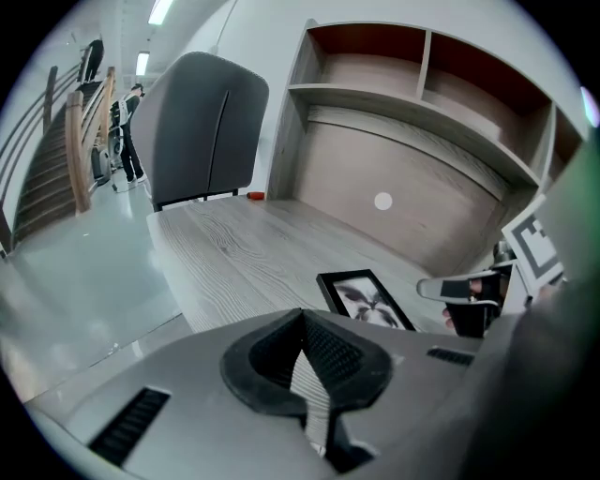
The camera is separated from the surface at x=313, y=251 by 11in.
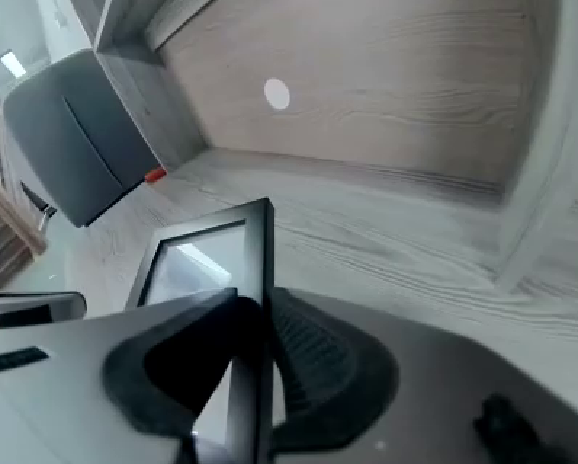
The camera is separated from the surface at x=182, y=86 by 15in.
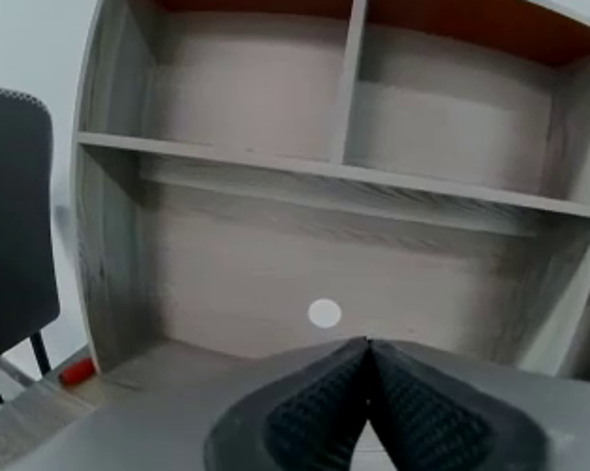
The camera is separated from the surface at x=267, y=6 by 13in.
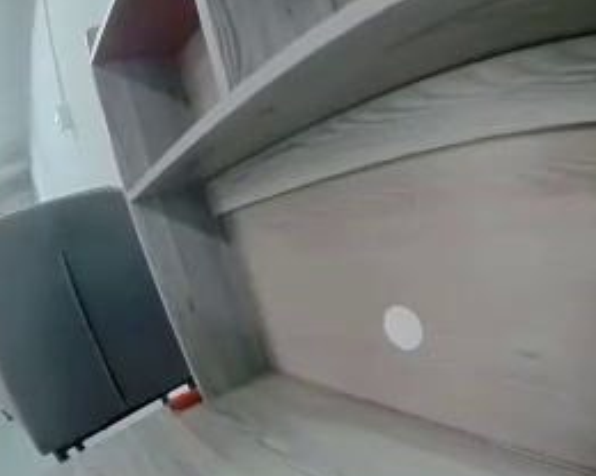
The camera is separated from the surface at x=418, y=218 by 12in.
